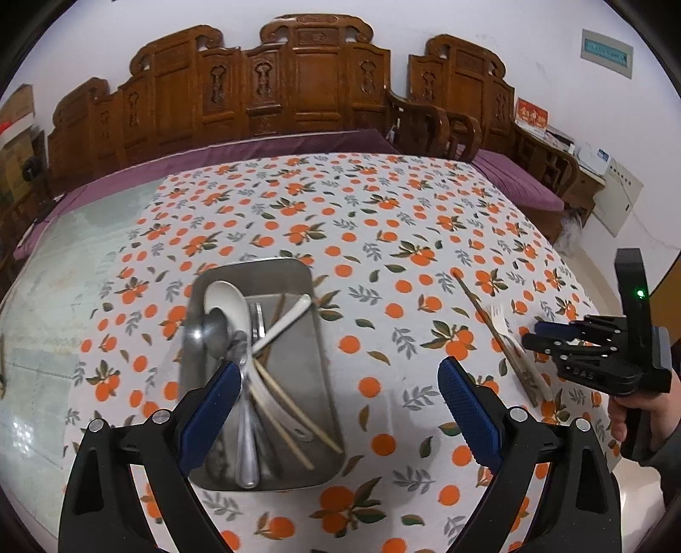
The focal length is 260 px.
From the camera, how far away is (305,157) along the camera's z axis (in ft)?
1.872

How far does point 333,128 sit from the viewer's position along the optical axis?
1.062 m

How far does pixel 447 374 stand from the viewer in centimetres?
10.6

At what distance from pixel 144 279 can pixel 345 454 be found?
345mm

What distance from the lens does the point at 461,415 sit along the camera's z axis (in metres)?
0.089

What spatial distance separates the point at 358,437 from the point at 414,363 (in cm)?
9.5

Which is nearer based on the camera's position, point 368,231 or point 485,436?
point 485,436

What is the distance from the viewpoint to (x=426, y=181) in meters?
0.526

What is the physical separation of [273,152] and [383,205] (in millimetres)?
663

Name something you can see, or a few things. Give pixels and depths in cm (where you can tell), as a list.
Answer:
- metal spoon (213, 332): 22.5 cm
- carved wooden bench (293, 84): 91.0 cm
- metal tray (322, 374): 23.9 cm
- white wall (553, 64)
- white spoon (225, 298): 23.8 cm

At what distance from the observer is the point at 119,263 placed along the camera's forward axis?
0.321 meters

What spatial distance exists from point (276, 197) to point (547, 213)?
1128 mm

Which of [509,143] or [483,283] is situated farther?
[509,143]

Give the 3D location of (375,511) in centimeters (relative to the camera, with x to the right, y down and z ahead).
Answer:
(2.9, 18.3, 15.7)

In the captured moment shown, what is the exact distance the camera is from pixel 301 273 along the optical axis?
266 mm

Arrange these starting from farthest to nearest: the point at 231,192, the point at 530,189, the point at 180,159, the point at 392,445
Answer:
the point at 180,159
the point at 530,189
the point at 231,192
the point at 392,445

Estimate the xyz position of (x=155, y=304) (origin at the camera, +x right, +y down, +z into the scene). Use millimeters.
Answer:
(-238, 19, 276)

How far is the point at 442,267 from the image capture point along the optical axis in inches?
13.51
